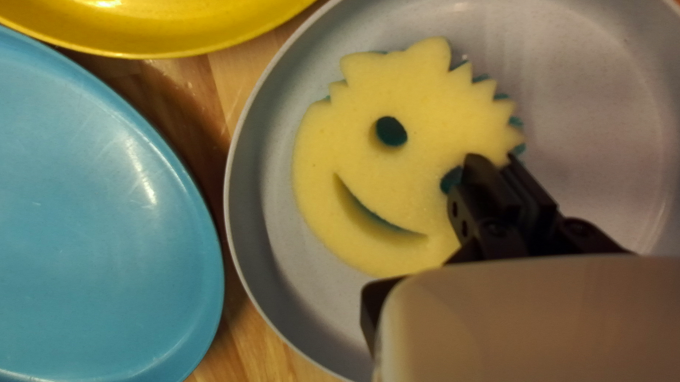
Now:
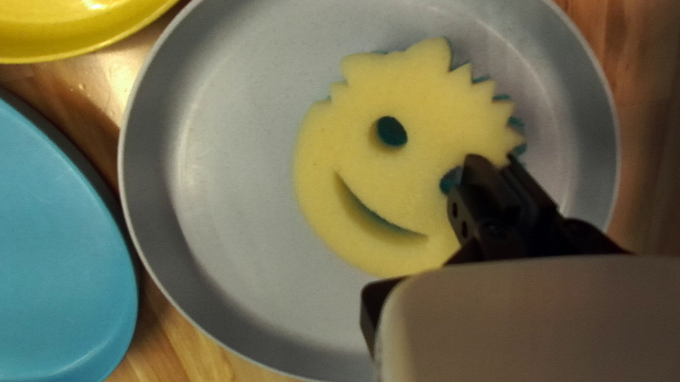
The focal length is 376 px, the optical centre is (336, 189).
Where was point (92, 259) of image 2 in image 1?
[172, 261]
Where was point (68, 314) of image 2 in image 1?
[139, 318]
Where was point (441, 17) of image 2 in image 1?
[560, 29]
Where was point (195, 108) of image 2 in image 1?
[301, 111]
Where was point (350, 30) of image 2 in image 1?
[467, 39]
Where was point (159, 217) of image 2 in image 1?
[251, 221]
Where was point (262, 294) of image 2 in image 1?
[341, 304]
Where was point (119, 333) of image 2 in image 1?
[191, 339]
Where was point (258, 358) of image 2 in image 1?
[335, 370]
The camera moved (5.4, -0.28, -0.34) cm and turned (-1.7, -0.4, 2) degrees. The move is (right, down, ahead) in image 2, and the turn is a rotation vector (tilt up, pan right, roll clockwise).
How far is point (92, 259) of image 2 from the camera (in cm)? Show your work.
In image 1: (172, 261)
Lens distortion: small
Corrected for the turn = (172, 261) rotated by (1.7, 0.4, -2) degrees = (178, 255)
Shift in x = 178 - 92 = 86 px
Pixels from centre = 178 - 336 = -158 px
Depth = (focal length * move right - pixels from centre * move ahead) / shift = (376 * 5.4 - (-158) * (-0.34)) / 86 = (2030.4 - 53.72) / 86 = 1976.68 / 86 = 23.0 cm
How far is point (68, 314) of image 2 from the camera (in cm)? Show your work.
In image 1: (139, 318)
Lens distortion: small
Corrected for the turn = (139, 318) rotated by (1.7, 0.4, -2) degrees = (149, 312)
Shift in x = 149 - 68 = 81 px
Pixels from centre = 149 - 336 = -187 px
Depth = (focal length * move right - pixels from centre * move ahead) / shift = (376 * 5.4 - (-187) * (-0.34)) / 81 = (2030.4 - 63.58) / 81 = 1966.82 / 81 = 24.3 cm
